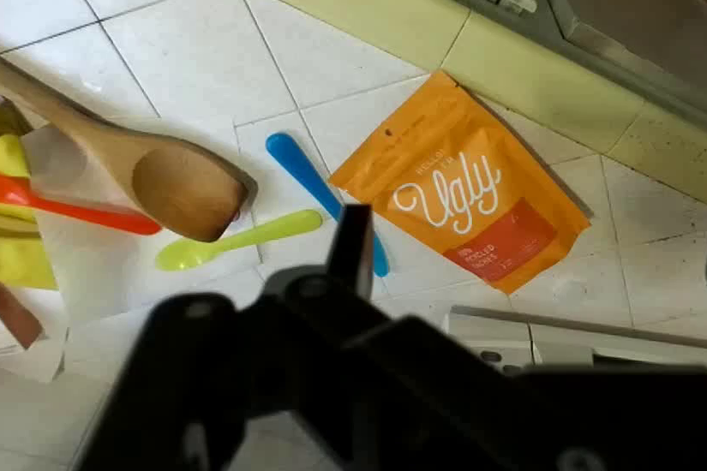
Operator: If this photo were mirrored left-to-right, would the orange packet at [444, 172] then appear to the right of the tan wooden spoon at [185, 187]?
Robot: no
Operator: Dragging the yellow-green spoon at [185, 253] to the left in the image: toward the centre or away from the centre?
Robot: away from the centre
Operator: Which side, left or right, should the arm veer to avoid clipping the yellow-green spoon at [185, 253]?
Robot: right
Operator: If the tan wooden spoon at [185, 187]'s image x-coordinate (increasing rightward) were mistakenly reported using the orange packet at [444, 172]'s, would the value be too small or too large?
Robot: too large
